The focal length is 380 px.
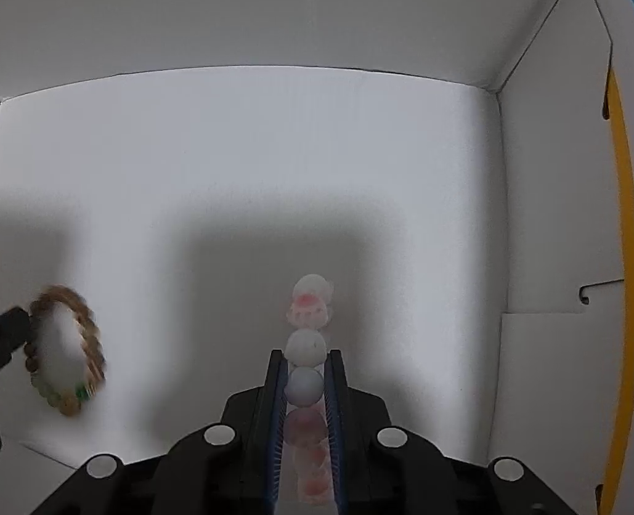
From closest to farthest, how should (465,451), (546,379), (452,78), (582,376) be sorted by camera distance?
(582,376)
(546,379)
(465,451)
(452,78)

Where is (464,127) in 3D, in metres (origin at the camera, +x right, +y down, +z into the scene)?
(0.072, -0.063, 0.167)

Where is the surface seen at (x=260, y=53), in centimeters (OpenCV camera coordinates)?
(-2.7, -10.1, 16.7)

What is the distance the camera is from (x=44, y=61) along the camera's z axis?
0.511 feet

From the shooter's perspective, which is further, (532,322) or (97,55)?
(97,55)

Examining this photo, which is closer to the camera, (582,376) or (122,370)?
(582,376)

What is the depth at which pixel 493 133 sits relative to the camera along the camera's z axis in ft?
0.54

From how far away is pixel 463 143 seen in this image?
16.6 centimetres

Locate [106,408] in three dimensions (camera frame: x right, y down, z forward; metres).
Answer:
(-0.101, 0.072, 0.152)

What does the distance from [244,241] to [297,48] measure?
0.10 meters

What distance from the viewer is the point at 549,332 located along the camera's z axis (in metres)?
0.11

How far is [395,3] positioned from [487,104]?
0.07 meters

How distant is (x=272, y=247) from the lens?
0.529 feet

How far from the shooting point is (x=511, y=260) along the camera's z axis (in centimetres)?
15.3

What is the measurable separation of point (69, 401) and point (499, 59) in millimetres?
267

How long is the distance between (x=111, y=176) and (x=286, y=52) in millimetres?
107

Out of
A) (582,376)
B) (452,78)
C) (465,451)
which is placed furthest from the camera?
(452,78)

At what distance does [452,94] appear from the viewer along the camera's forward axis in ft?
0.56

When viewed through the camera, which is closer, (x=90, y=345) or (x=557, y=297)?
(x=557, y=297)

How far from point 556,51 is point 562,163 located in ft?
0.15

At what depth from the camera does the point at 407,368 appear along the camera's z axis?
0.15 meters

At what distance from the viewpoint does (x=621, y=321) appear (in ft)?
0.24

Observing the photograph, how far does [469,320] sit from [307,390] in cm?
8.2
